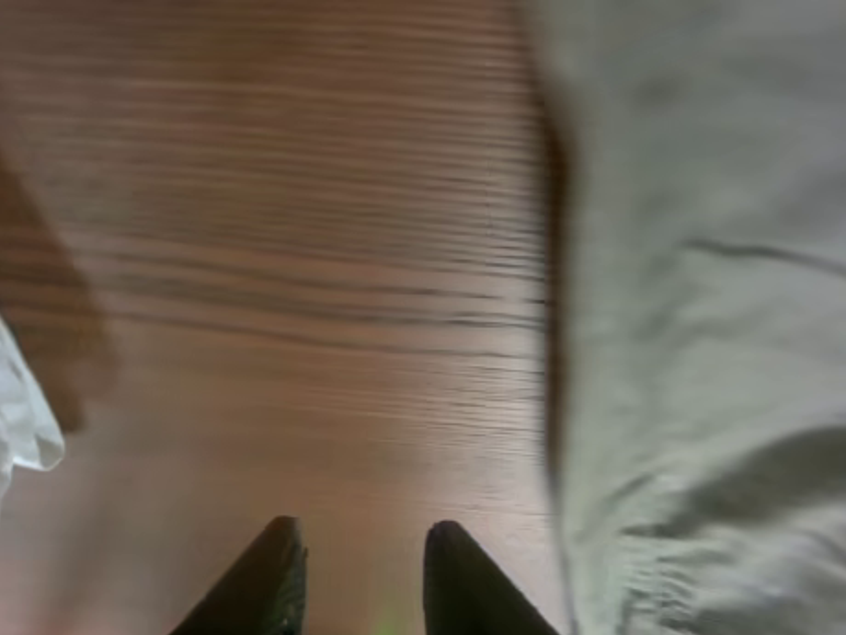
to point at the khaki garment at pixel (x=736, y=277) how must the gripper move in left right and up down
Move 82 mm right and 28 mm up to align with the khaki garment at pixel (x=736, y=277).

Report the distance the khaki garment at pixel (x=736, y=277) lies ahead of the fingertips along the gripper's heading.
Around 52 mm to go.

